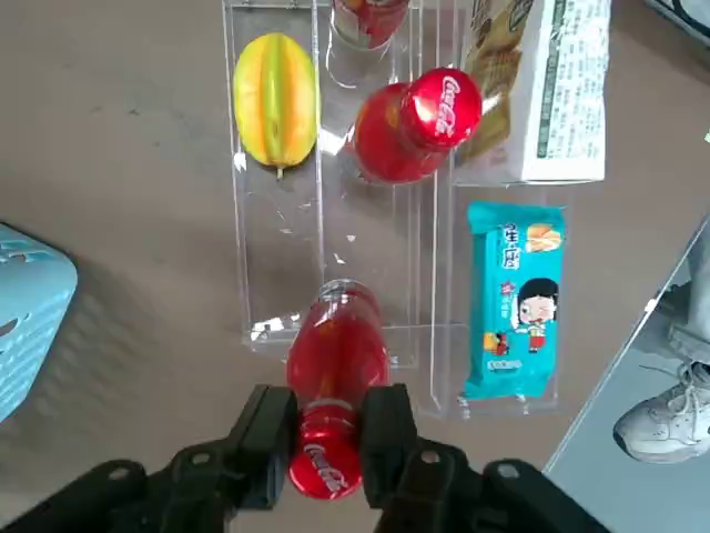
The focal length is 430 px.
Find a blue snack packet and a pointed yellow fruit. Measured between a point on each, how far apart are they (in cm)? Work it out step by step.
Blue snack packet: pixel (510, 299), depth ≈ 24.7 cm
Pointed yellow fruit: pixel (275, 98), depth ≈ 33.0 cm
Offset in the image plane ≈ 21.3 cm
Depth offset = 33.0 - 24.7 = 8.3 cm
Total distance = sqrt(offset in the image plane^2 + depth offset^2) = sqrt(21.3^2 + 8.3^2) = 22.9 cm
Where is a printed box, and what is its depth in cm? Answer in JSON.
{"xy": [544, 89], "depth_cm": 16.8}
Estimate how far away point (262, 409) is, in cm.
12.0
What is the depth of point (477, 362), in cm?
25.8
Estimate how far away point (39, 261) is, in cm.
34.7
